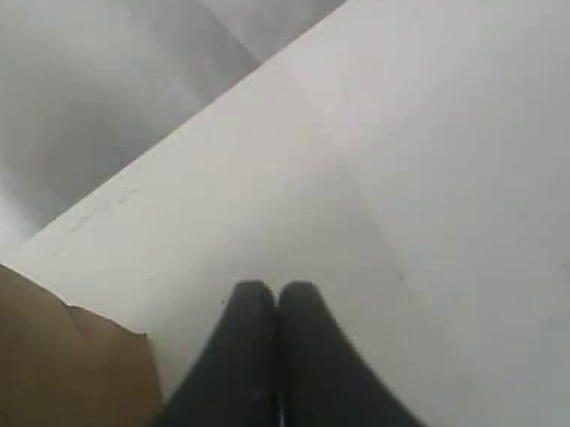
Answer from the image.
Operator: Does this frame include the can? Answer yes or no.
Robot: No.
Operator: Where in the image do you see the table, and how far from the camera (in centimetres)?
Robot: (504, 192), 40.7 cm
